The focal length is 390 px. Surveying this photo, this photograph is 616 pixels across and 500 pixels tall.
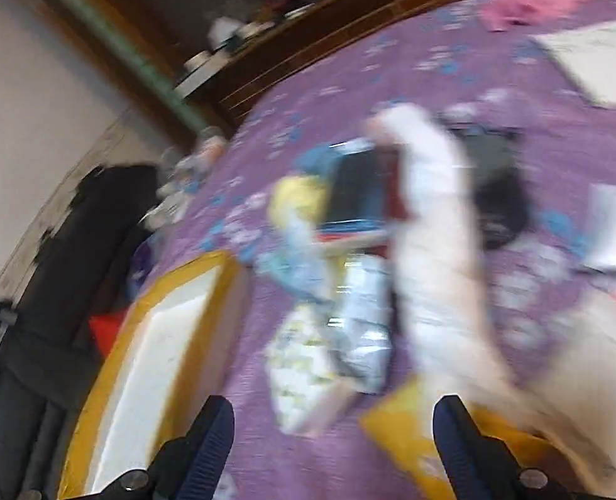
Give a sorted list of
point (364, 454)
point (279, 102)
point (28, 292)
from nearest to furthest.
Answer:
point (364, 454), point (279, 102), point (28, 292)

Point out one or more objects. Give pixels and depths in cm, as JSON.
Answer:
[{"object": "long white patterned cloth", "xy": [440, 267], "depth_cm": 17.4}, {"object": "pink cloth", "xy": [538, 7], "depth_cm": 38.0}]

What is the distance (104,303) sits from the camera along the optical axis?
3.862 feet

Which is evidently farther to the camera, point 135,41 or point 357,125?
point 135,41

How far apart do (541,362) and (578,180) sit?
13.7 cm

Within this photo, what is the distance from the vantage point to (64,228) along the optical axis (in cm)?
122.8

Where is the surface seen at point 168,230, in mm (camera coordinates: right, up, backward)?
(-428, 68, -1132)

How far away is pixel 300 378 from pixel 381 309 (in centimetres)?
6.4

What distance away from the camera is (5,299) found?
1071 mm

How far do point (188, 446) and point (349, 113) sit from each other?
466 millimetres

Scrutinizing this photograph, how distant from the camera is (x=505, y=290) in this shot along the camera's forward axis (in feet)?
0.683

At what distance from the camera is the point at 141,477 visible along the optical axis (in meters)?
0.071

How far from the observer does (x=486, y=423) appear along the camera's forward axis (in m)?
0.139

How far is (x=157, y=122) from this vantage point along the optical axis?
1623 millimetres

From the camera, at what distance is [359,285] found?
225 mm

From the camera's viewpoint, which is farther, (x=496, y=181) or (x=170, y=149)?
(x=170, y=149)

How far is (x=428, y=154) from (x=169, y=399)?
234 mm

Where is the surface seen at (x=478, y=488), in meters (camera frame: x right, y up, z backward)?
(0.038, -0.052, -0.067)
